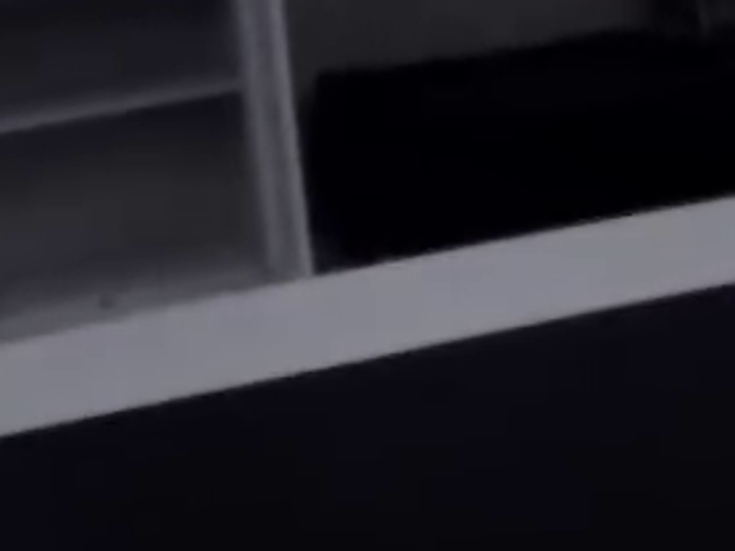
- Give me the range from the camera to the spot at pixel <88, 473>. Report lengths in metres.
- 0.791 m
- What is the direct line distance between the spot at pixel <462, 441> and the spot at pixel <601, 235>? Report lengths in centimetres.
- 48.7 cm
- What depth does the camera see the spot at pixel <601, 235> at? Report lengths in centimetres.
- 121.8 cm
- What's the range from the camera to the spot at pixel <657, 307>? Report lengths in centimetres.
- 95.2 cm
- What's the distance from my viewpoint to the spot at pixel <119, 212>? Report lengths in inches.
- 151.7 in
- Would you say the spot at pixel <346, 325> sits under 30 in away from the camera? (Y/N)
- N
